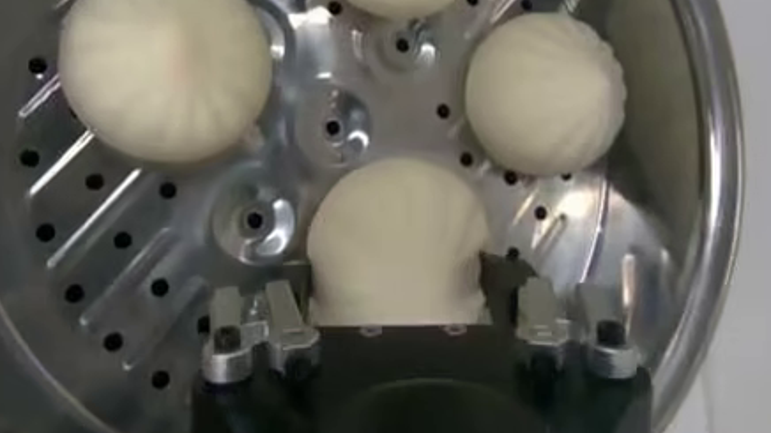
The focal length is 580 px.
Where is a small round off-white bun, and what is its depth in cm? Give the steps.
Location: (165, 62)
Opposite edges: (59, 60), (271, 60)
Size in the image = 271 - 59 = 212 px
Real size: about 7.2 cm
Distance = focal length * real size / size in the image = 580 * 7.2 / 212 = 19.7 cm
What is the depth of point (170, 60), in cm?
19.2
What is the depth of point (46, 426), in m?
0.187
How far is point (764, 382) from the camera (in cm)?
41.8
